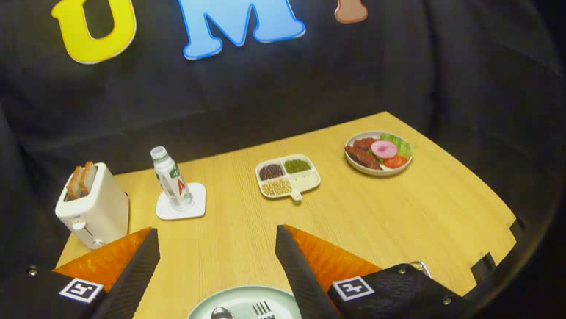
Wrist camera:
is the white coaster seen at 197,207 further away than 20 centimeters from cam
yes
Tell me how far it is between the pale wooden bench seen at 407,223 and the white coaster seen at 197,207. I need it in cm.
50.7 centimeters
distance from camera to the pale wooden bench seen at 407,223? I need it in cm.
48.2 centimeters
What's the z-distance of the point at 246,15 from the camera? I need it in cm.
47.8 centimeters
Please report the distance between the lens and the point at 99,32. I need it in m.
0.364 meters
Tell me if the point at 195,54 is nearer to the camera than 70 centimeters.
yes
